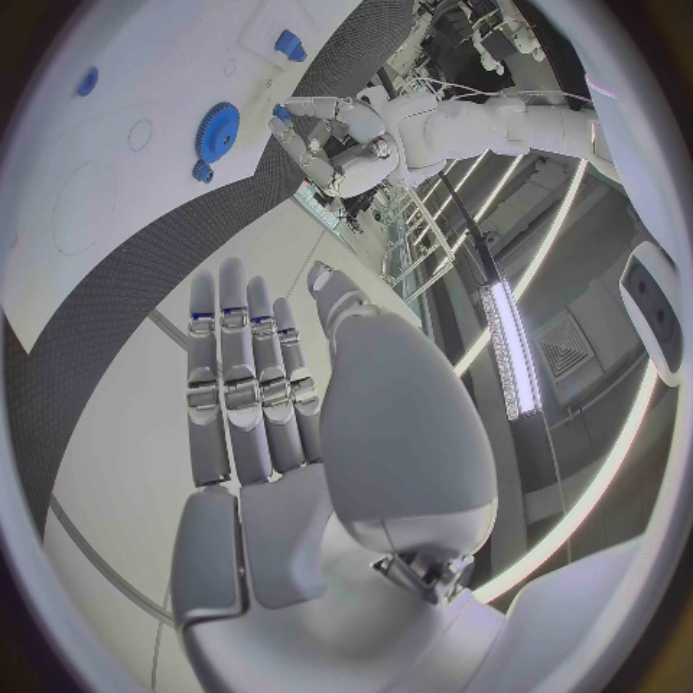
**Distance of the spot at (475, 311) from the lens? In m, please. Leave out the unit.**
1.956

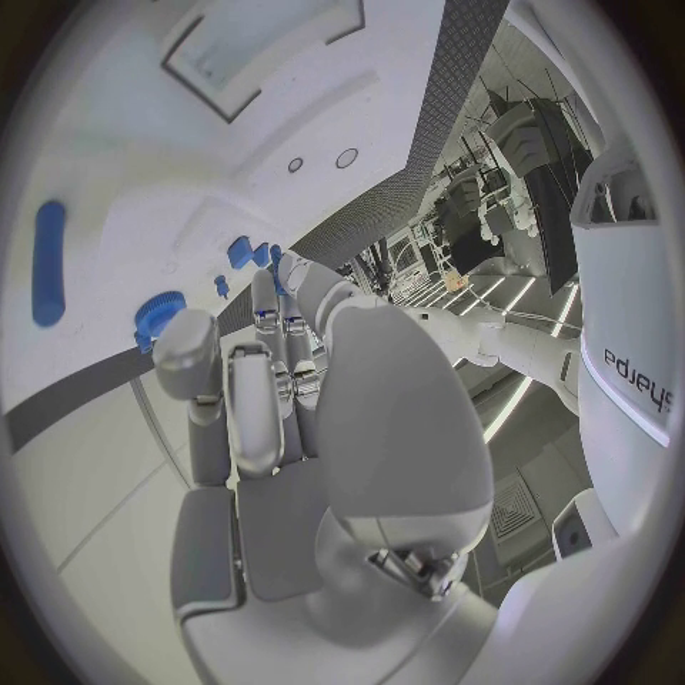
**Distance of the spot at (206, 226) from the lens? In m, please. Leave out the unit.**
0.121

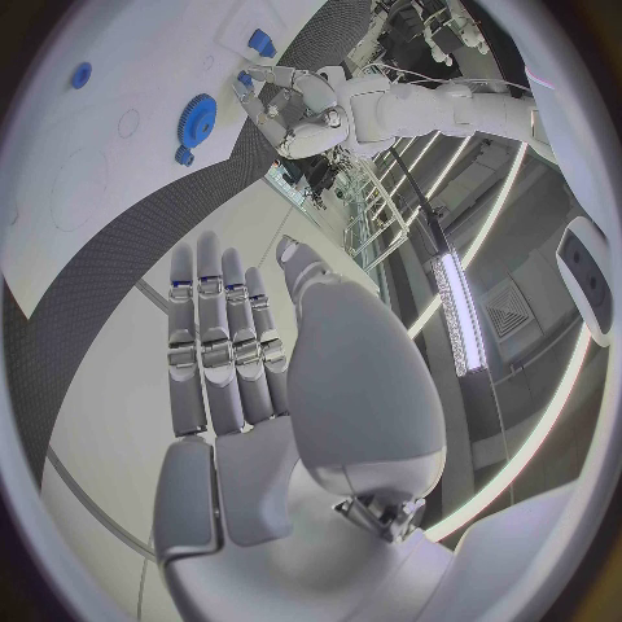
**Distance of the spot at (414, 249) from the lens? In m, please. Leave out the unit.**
2.223

